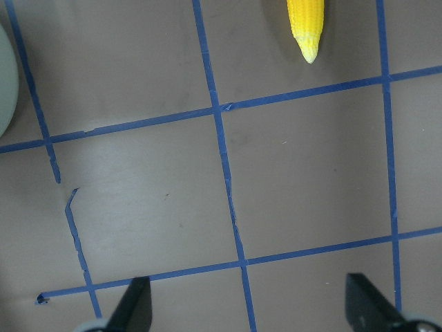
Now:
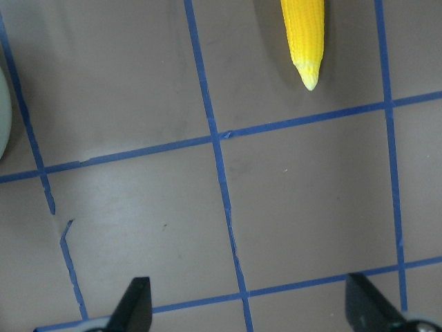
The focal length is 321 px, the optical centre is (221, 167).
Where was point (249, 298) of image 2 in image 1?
[248, 266]
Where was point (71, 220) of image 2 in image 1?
[76, 189]
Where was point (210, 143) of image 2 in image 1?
[212, 115]
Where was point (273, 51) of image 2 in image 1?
[274, 24]
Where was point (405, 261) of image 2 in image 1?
[399, 232]
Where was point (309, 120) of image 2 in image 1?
[308, 92]
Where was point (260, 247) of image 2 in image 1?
[258, 217]
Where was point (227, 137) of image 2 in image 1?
[228, 110]
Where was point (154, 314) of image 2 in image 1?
[155, 281]
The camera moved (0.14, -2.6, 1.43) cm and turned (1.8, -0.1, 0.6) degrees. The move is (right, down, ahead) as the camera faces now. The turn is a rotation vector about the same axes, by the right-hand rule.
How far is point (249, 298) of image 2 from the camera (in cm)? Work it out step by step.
Match in image 1: (248, 266)
Lens distortion: small
Corrected for the turn = (248, 266) rotated by (-1.8, 0.1, -0.6) degrees = (250, 277)
Parallax in y = 277 - 298 = -21 px
Pixels from centre = 277 - 167 = 110 px
Depth = (focal length · move down - pixels from centre · move ahead) / parallax = (321 · (-2.6) - 110 · 1.43) / (-21) = (-834.6 - 157.3) / (-21) = -991.9 / (-21) = 47.2 cm
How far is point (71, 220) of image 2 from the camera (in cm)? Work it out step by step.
Match in image 1: (76, 189)
Lens distortion: small
Corrected for the turn = (76, 189) rotated by (-1.8, 0.1, -0.6) degrees = (77, 201)
Parallax in y = 201 - 220 = -19 px
Pixels from centre = 201 - 167 = 34 px
Depth = (focal length · move down - pixels from centre · move ahead) / parallax = (321 · (-2.6) - 34 · 1.43) / (-19) = (-834.6 - 48.62) / (-19) = -883.22 / (-19) = 46.5 cm
